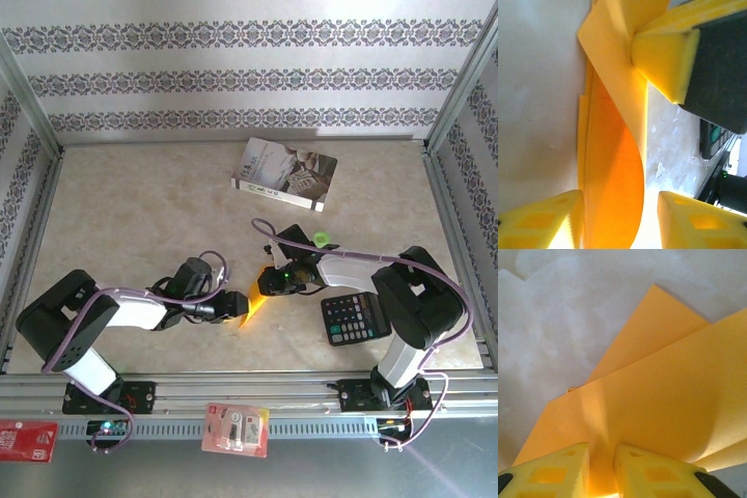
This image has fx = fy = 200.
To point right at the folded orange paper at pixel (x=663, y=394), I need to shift 0.9 inches to the right and 1.2 inches up.
